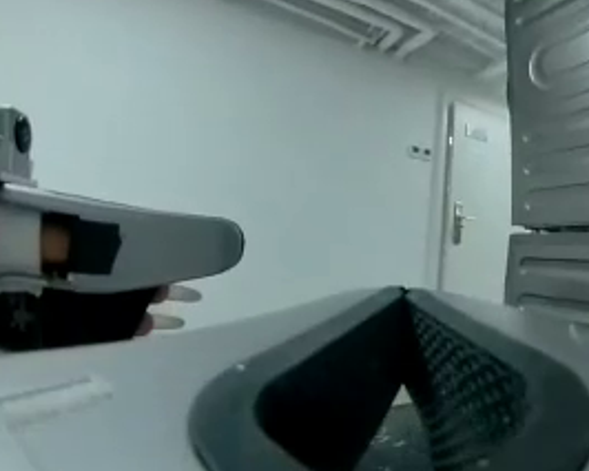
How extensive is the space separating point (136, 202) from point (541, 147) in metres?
1.903

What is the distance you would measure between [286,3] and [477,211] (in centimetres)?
210.4

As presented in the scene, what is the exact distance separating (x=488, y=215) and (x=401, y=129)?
1046mm

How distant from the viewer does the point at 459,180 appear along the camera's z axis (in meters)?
2.350

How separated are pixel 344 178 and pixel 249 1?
134.2 centimetres

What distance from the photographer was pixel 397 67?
7.222ft

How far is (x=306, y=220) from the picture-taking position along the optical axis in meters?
2.115

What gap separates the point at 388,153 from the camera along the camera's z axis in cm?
222.8

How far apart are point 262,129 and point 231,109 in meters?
0.218

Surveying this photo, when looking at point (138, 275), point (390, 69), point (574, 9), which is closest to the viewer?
point (138, 275)

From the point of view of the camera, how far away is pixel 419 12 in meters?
1.726

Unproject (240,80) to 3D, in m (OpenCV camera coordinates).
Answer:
(-0.369, -0.903, 1.941)

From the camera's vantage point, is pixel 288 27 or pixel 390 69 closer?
pixel 288 27

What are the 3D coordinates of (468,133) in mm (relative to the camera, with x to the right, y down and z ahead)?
(1381, -777, 2359)

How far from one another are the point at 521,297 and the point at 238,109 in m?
1.772

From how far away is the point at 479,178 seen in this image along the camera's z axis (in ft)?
7.900

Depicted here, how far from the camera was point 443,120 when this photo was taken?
2.319 meters

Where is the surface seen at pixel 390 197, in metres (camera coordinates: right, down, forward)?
(0.649, -0.242, 2.252)

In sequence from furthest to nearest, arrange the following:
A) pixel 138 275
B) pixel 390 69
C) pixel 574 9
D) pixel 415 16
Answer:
pixel 390 69 > pixel 415 16 > pixel 574 9 > pixel 138 275

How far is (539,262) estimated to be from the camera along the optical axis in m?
0.684

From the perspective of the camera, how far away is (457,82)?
234.2cm

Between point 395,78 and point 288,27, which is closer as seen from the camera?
point 288,27

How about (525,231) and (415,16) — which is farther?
(415,16)
